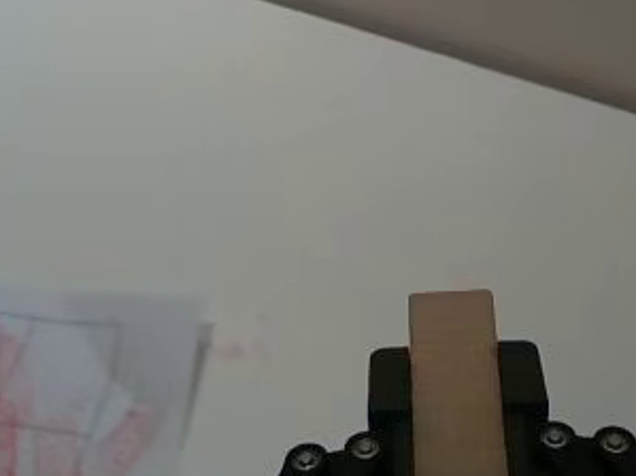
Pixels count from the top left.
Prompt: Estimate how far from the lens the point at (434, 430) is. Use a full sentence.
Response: Along the camera's viewing axis, the point at (434, 430) is 15.5 cm out.

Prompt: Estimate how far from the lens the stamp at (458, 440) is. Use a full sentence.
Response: Along the camera's viewing axis, the stamp at (458, 440) is 15.3 cm out.

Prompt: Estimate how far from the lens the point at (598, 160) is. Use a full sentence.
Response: Along the camera's viewing axis, the point at (598, 160) is 36.3 cm out.

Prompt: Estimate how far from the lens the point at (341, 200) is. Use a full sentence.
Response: Along the camera's viewing axis, the point at (341, 200) is 34.0 cm out.

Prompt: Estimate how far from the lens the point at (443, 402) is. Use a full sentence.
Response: Along the camera's viewing axis, the point at (443, 402) is 15.7 cm out.

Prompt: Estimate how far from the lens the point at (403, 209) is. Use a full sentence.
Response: Along the camera's viewing axis, the point at (403, 209) is 34.1 cm out.

